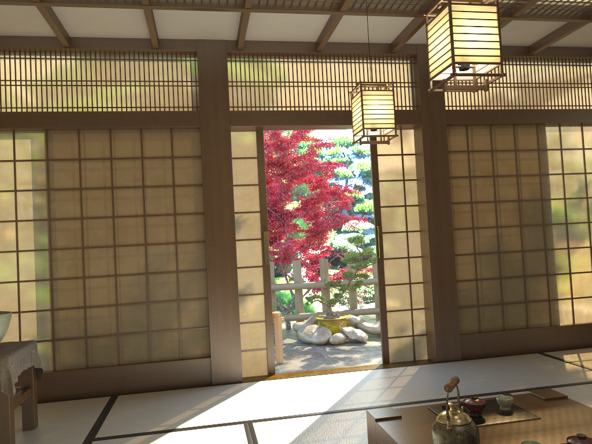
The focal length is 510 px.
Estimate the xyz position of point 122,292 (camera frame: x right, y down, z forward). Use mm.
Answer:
(-1472, 602, 4360)

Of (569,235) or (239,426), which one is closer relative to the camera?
(239,426)

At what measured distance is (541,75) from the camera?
518 cm

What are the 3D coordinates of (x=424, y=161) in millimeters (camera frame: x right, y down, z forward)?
(1206, -572, 4806)

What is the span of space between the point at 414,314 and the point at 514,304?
0.99 meters

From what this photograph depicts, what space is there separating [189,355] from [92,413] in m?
0.91

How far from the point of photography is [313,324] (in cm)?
689

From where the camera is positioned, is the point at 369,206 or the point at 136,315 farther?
the point at 369,206

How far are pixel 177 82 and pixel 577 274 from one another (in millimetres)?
4303

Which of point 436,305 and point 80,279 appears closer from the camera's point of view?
point 80,279

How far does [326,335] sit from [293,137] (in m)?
2.63

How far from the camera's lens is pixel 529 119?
5032mm

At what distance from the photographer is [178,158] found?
4496 mm

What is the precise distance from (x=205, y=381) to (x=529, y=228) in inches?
135

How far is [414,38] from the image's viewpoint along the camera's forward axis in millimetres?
4719

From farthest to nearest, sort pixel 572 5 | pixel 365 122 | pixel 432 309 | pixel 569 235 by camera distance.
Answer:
pixel 569 235 → pixel 432 309 → pixel 572 5 → pixel 365 122

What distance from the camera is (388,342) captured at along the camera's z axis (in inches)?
192

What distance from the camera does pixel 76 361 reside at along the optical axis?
427cm

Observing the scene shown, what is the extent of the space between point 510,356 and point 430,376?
1045 millimetres

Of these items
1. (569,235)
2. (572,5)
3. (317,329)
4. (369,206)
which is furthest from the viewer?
(369,206)

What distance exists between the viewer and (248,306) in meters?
4.65

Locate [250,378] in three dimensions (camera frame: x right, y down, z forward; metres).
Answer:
(-0.40, 1.39, 4.55)

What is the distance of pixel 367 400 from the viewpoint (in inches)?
146
